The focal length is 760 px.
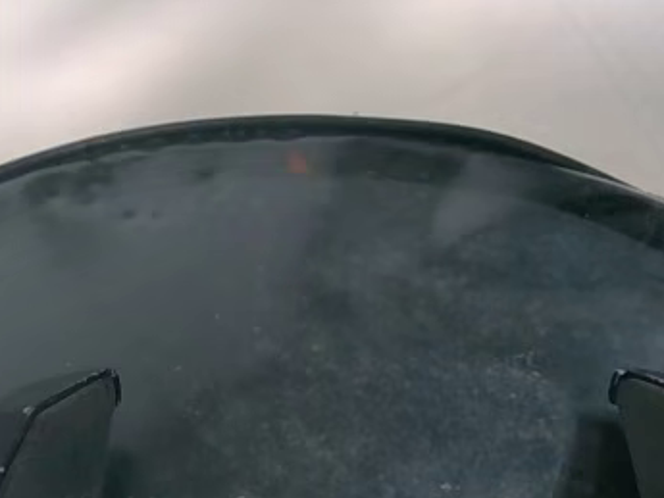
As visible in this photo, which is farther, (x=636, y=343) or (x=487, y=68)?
(x=487, y=68)

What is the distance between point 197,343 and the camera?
0.118 metres

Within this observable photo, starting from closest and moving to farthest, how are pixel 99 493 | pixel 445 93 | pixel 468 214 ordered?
pixel 99 493 < pixel 468 214 < pixel 445 93

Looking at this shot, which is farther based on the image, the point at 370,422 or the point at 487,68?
the point at 487,68

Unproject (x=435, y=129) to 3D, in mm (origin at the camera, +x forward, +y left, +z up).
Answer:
(151, -20, 23)

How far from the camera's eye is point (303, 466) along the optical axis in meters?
0.102

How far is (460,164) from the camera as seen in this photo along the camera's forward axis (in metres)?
0.144

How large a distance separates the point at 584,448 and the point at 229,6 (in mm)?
153

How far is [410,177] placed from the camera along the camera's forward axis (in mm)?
143

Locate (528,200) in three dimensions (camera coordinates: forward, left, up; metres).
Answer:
(0.137, -0.035, 0.008)

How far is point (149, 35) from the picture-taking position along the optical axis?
0.202 m

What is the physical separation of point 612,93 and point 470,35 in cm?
3.9

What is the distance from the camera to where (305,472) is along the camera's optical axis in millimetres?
101

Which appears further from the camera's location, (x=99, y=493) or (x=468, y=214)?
(x=468, y=214)

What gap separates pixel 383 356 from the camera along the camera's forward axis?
0.377ft

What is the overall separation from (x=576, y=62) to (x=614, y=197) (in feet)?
0.227

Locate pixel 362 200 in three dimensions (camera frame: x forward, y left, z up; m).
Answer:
(0.140, -0.006, 0.009)

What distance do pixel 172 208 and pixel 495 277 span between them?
6.0 centimetres

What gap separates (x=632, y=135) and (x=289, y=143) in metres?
0.080

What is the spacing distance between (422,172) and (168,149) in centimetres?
5.1

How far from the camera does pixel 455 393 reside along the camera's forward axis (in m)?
0.110

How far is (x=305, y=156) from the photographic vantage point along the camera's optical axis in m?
0.149

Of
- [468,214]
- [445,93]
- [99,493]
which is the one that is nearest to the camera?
[99,493]
